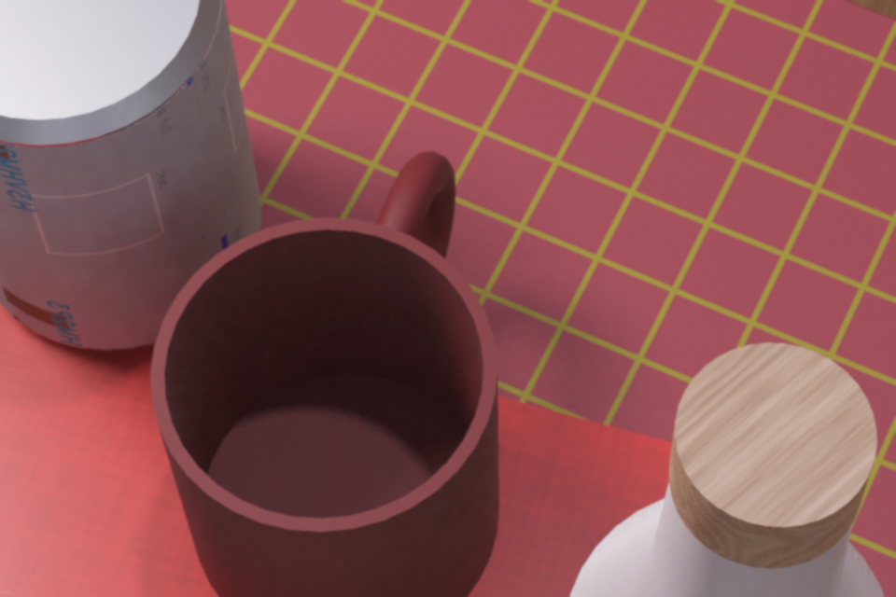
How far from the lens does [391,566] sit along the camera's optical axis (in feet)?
1.854

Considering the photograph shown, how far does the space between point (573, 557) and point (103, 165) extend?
0.496ft

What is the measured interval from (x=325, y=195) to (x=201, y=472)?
0.459 ft

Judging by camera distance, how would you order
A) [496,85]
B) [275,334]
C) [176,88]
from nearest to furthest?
[176,88] → [275,334] → [496,85]

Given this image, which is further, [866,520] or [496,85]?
[496,85]

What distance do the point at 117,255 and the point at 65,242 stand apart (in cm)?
1.4

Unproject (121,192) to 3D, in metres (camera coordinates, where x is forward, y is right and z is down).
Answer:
(0.577, -0.073, -0.024)

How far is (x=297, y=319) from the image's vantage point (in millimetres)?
609

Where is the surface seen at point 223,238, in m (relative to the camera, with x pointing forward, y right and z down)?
(0.626, -0.055, -0.015)

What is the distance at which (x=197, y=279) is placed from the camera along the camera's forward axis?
0.567 meters

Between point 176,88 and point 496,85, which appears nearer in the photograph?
point 176,88

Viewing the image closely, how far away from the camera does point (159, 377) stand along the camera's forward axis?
0.557 meters

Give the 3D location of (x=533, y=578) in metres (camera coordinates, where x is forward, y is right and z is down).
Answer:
(0.618, 0.021, 0.068)

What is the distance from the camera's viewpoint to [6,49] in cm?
56.0

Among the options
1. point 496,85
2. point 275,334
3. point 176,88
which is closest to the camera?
point 176,88

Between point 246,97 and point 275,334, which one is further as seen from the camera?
point 246,97

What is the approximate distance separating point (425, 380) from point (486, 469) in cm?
6.2

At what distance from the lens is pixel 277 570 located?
56.5 cm

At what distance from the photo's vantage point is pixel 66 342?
64.4 centimetres

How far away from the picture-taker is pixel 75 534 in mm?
626

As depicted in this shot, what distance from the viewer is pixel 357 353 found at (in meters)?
0.628

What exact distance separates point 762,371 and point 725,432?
0.012 metres

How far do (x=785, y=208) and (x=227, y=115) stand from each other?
15.6cm
